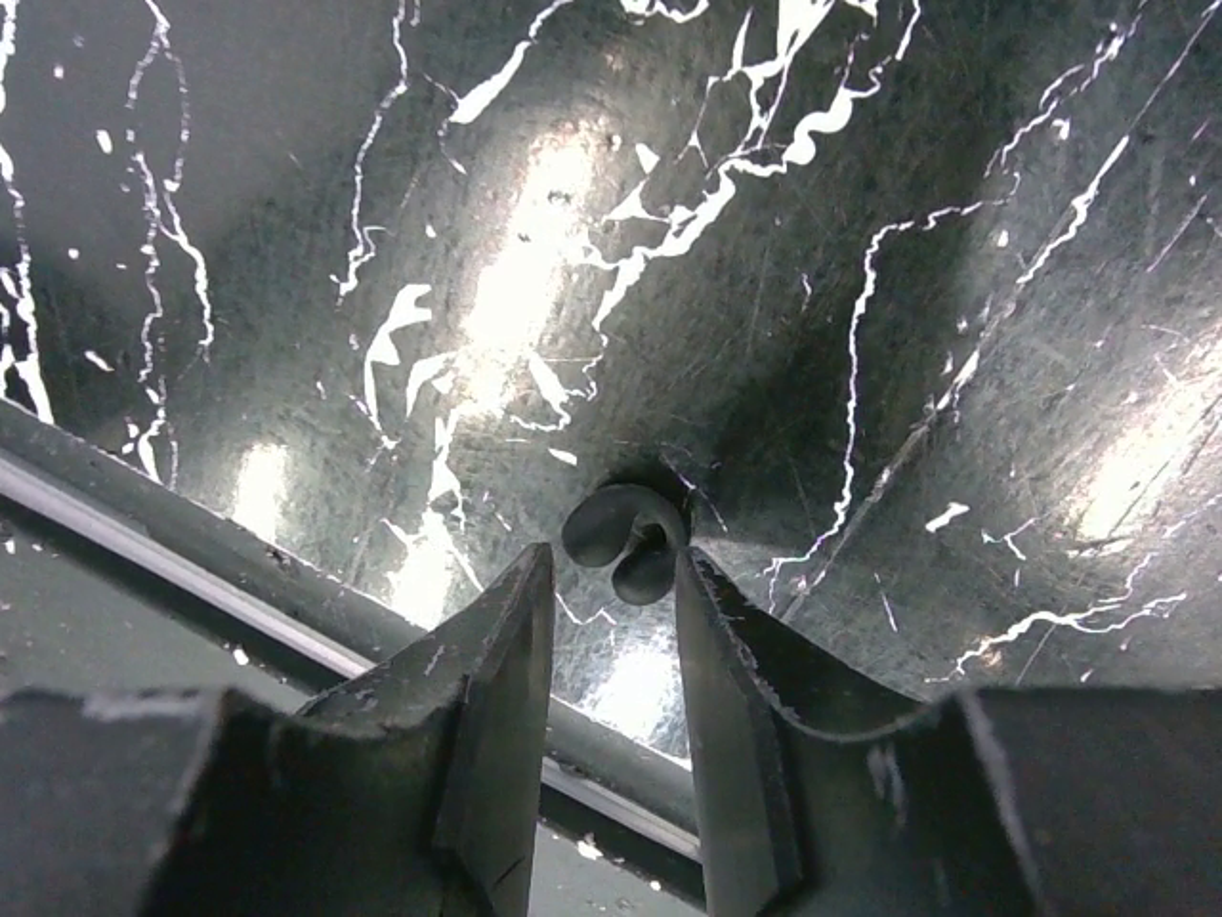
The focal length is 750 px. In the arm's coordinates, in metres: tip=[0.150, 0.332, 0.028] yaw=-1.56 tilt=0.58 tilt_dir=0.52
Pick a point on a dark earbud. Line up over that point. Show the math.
Dark earbud: pixel (621, 516)
Going straight down, the gripper lands at: (623, 543)
Error right in the image ≈ -0.001 m
Error up in the image ≈ 0.006 m
Image right, in the arm's axes = (cos(yaw), sin(yaw)) = (cos(-1.56), sin(-1.56)) = (0.011, -1.000)
Image up, in the arm's axes = (-sin(yaw), cos(yaw)) = (1.000, 0.011)
Move = error right × image right + error up × image up = -0.001 × (0.011, -1.000) + 0.006 × (1.000, 0.011) = (0.006, 0.001) m
New position = tip + move = (0.150, 0.332) + (0.006, 0.001) = (0.156, 0.333) m
Length of the move = √(0.006² + 0.001²) = 0.006 m
Lined up before moving (within 0.02 m)? 0.006 < 0.02, so yes
